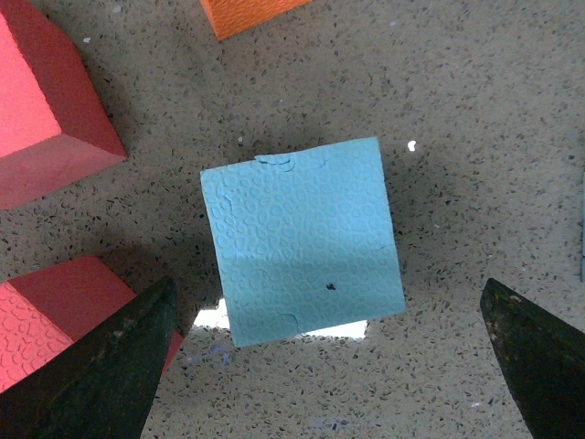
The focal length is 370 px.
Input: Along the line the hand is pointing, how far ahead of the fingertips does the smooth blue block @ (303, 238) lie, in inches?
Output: 0.8 in.
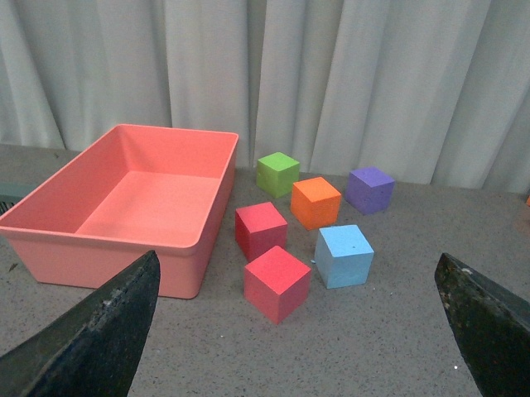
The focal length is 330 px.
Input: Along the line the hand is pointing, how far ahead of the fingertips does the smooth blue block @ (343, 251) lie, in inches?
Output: 10.4 in.
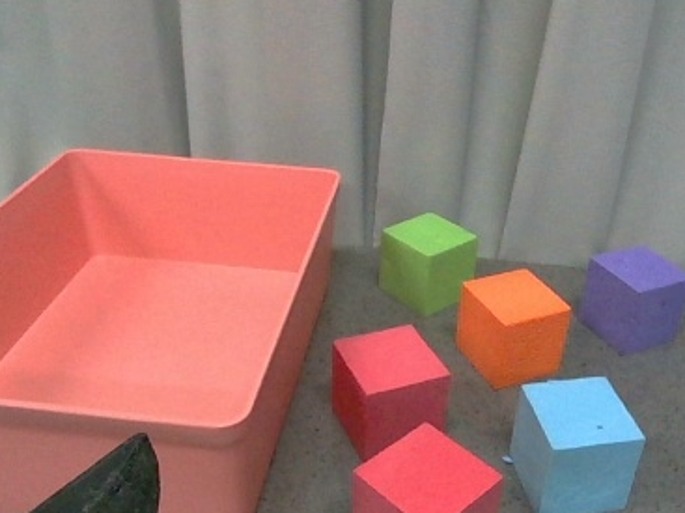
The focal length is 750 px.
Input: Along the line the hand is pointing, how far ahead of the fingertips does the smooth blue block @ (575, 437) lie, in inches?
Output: 10.4 in.
